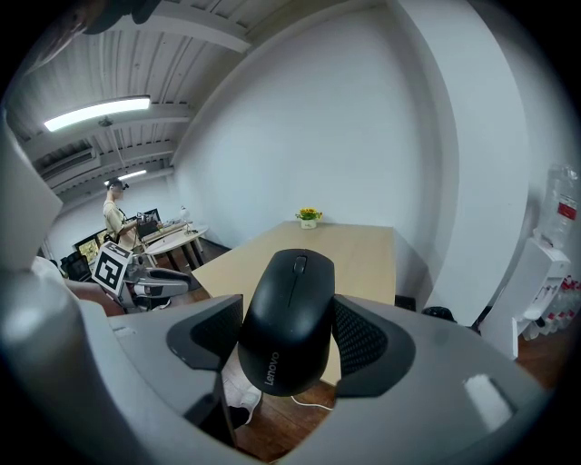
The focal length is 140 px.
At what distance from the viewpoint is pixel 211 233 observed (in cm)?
276.3

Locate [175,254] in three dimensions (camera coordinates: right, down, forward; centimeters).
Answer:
(-298.9, 63.6, 291.3)

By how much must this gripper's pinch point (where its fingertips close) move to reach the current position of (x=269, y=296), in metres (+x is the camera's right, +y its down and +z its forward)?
(-0.010, -0.002, -0.007)

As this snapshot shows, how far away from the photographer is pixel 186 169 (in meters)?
2.628

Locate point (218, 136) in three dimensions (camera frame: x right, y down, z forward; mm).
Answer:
(-1046, -1350, 1613)

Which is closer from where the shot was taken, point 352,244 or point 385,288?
point 385,288

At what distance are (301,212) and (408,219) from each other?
2.660ft

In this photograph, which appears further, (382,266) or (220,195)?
(220,195)

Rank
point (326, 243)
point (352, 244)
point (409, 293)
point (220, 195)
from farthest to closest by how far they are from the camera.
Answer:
1. point (220, 195)
2. point (409, 293)
3. point (326, 243)
4. point (352, 244)

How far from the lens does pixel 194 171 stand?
2.375m

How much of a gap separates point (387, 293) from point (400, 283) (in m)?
0.859

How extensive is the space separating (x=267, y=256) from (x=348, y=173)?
0.825 metres

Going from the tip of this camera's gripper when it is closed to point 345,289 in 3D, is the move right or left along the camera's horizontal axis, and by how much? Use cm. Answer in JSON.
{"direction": "right", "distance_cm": 20.9}

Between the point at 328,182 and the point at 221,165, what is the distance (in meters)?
1.582

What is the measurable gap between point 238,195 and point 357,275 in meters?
1.713

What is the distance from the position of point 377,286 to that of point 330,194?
2.641 ft

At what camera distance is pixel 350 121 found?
30.74 inches

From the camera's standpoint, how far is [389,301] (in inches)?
14.24

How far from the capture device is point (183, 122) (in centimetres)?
175.9

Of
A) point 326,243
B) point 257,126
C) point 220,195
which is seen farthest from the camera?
point 220,195

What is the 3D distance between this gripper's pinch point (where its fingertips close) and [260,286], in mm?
19

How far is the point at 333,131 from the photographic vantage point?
0.872 m

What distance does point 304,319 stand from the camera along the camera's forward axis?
89 millimetres

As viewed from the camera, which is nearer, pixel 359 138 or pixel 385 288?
pixel 385 288

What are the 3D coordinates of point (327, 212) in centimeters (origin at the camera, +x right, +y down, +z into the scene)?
(31.2, -14.8, 114.6)

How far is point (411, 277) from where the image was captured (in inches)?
34.59

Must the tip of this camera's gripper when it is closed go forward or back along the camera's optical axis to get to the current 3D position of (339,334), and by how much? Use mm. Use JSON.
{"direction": "back", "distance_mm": 18}
